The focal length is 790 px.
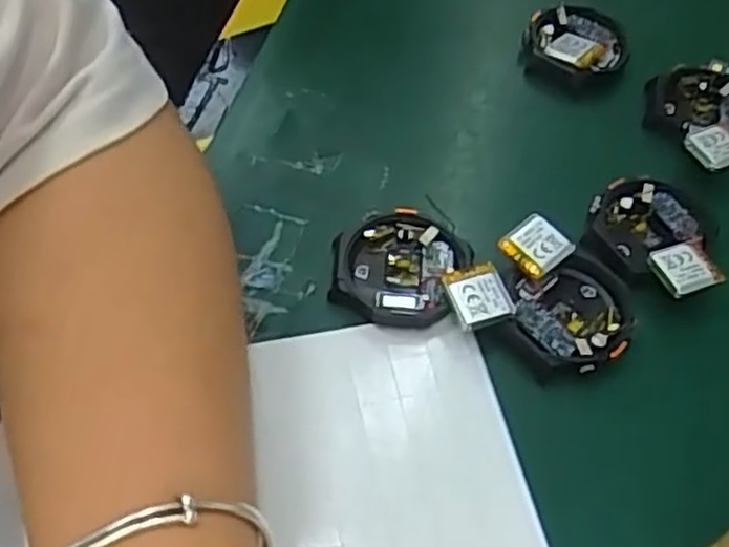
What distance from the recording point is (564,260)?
0.996 ft

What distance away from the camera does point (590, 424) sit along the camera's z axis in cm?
28.7

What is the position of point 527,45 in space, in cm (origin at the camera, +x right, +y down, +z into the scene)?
(7.8, -10.9, 37.7)

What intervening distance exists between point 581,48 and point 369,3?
0.118m

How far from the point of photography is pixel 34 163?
227 millimetres

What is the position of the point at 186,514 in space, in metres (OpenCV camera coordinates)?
(-0.042, 0.057, 0.190)

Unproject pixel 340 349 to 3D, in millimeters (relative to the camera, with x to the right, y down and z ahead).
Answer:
(-9, 27, 289)

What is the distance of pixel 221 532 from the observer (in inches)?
7.64

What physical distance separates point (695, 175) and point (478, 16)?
145 millimetres

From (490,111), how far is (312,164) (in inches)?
3.45

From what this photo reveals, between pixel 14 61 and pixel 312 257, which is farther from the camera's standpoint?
pixel 312 257

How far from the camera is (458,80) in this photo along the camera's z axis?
1.221 feet

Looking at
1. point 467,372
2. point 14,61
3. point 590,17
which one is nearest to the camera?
point 14,61

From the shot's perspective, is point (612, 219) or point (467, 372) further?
point (612, 219)

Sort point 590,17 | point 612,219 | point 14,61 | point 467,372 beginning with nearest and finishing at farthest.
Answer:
point 14,61 < point 467,372 < point 612,219 < point 590,17

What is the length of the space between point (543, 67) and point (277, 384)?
20.2 cm

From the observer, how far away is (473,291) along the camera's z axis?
0.286 m

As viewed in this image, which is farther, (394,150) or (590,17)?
(590,17)

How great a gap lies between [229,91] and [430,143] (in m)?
0.092

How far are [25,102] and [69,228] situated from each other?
3.7 centimetres

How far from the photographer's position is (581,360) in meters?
0.283

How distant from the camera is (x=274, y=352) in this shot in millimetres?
285

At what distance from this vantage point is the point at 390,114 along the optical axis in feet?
1.174
